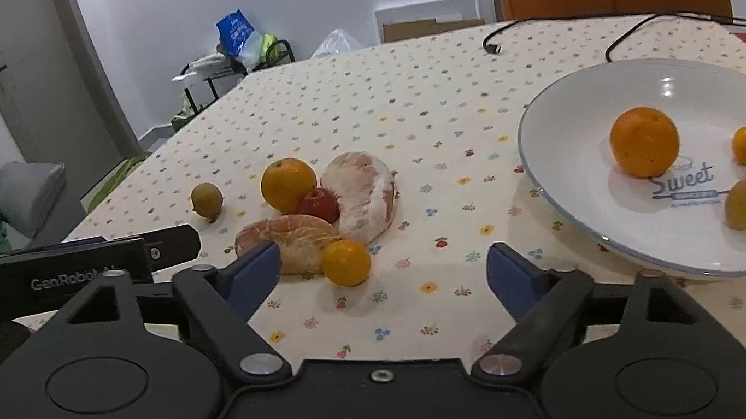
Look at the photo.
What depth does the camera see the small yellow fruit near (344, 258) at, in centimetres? 19.7 centimetres
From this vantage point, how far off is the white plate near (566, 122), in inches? 9.5 inches
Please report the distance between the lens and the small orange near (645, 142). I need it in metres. 0.190 metres
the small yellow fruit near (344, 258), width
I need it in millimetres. 25 millimetres
